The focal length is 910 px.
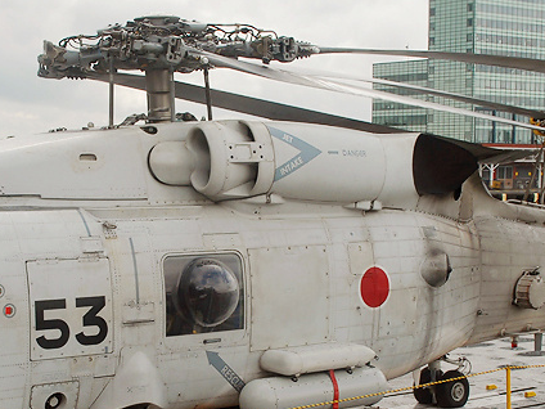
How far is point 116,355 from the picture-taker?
886 centimetres

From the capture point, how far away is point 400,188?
37.9 ft

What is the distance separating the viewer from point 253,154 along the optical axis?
33.0 ft

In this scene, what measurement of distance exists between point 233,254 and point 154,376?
1.60m

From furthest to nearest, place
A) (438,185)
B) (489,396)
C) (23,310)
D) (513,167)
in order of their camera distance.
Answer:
(513,167), (489,396), (438,185), (23,310)

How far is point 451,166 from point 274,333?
12.2ft

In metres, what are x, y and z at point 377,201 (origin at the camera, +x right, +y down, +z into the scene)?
(1.28, -0.03, 11.43)

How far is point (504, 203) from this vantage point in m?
13.3

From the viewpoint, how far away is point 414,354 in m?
11.6

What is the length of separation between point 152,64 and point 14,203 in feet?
7.40

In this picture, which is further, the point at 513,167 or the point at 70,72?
the point at 513,167

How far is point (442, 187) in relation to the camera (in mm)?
12249

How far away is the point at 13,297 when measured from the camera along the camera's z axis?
27.1 ft

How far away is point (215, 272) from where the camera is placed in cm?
959

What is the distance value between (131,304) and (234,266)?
132 cm

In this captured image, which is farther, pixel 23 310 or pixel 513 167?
pixel 513 167

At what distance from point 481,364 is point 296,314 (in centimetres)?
781

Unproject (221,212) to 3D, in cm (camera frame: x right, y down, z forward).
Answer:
(-57, 10, 1007)

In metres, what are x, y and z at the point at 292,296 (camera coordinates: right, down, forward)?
(0.22, 1.03, 10.20)

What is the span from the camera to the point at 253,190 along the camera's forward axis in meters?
10.1

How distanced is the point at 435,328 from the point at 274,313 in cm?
274

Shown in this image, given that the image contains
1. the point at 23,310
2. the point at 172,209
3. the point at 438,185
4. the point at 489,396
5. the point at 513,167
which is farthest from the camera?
the point at 513,167

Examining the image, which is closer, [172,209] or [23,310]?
[23,310]
